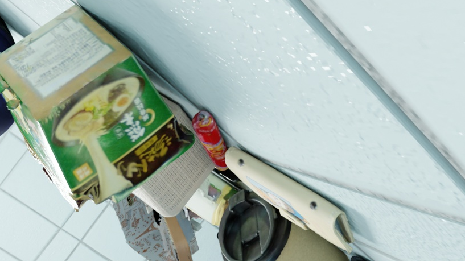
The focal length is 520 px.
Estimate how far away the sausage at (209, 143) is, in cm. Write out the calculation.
Edge pixels: (197, 112), (226, 170)
Real size ≈ 5.8 cm
Apparent size = √((226 - 197)² + (170 - 112)²) = 65 px
Distance from the camera = focal length · real size / apparent size = 520 · 5.8 / 65 = 46.4 cm
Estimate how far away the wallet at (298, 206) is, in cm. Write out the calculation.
Edge pixels: (225, 161), (354, 239)
Real size ≈ 13.1 cm
Apparent size = √((354 - 225)² + (239 - 161)²) = 151 px
Distance from the camera = focal length · real size / apparent size = 520 · 13.1 / 151 = 45.1 cm
